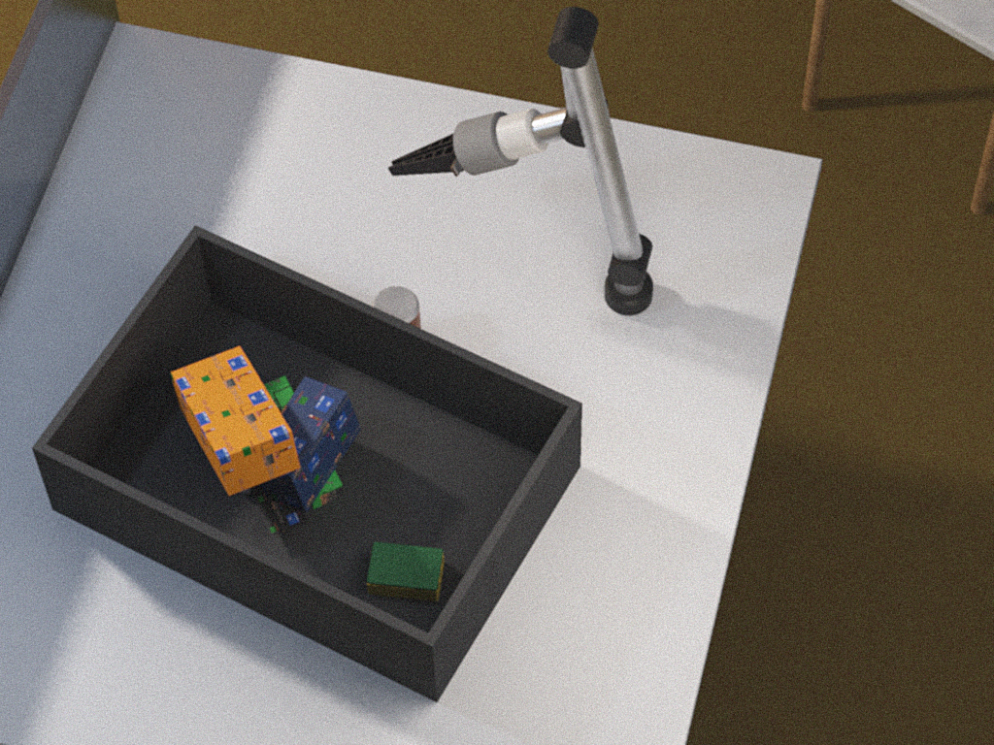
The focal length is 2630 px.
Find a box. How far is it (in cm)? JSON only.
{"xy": [235, 420], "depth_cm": 343.6}
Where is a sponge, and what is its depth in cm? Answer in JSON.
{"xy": [405, 571], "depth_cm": 347.0}
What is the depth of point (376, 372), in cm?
365.4
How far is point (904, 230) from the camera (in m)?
4.82
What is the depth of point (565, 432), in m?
3.43
